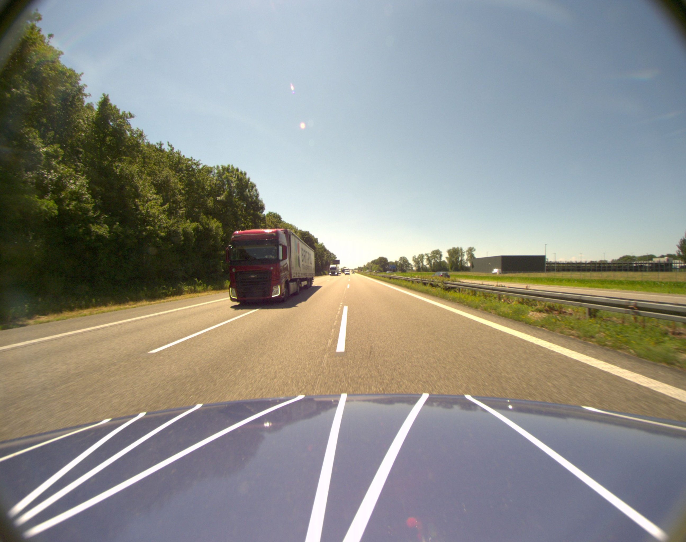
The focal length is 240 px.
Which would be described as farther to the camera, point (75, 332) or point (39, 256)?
point (39, 256)

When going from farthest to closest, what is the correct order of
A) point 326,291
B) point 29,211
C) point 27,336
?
point 326,291 → point 29,211 → point 27,336

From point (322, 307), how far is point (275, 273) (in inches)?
108

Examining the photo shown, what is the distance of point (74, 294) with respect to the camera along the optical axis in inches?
509

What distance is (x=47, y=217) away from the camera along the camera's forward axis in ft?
40.0

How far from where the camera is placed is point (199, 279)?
24.1m

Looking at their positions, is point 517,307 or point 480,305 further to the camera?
point 480,305

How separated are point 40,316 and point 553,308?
20.4 m

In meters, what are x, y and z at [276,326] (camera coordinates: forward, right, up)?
(7.44, -2.09, -1.63)

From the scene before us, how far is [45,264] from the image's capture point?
1206 centimetres

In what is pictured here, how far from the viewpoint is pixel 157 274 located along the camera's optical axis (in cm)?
1880

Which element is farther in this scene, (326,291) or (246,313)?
(326,291)

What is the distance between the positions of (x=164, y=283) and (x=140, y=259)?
2.87 m

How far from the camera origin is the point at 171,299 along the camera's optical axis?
52.4ft

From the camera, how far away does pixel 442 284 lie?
53.1ft

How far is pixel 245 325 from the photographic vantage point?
783 centimetres

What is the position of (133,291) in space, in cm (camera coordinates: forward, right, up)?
(1586, -1386, -115)

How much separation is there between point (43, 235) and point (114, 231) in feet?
8.84

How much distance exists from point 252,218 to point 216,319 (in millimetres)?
32443

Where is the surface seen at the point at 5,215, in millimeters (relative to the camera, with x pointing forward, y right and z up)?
(9968, -13999, 2406)

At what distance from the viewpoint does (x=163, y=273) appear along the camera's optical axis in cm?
1939

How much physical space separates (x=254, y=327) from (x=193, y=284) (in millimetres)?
18046

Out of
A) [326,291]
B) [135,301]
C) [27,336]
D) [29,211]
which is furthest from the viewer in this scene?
[326,291]
